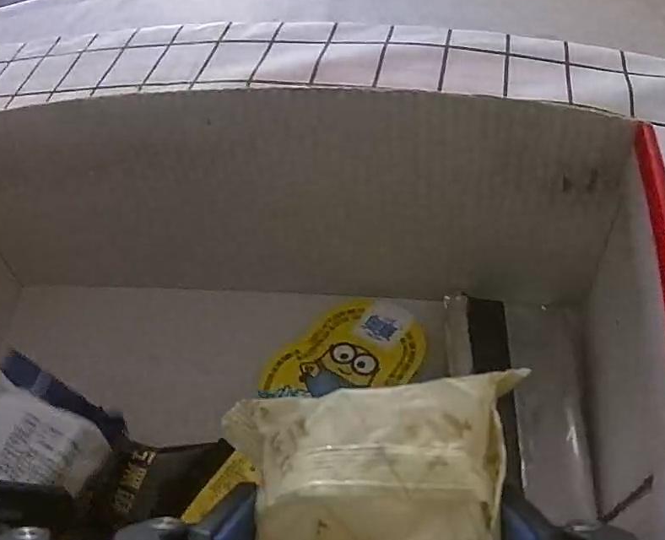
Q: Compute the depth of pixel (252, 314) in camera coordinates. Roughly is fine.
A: ~26 centimetres.
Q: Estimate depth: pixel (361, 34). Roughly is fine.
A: ~39 centimetres.
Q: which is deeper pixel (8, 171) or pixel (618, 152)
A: Pixel (8, 171).
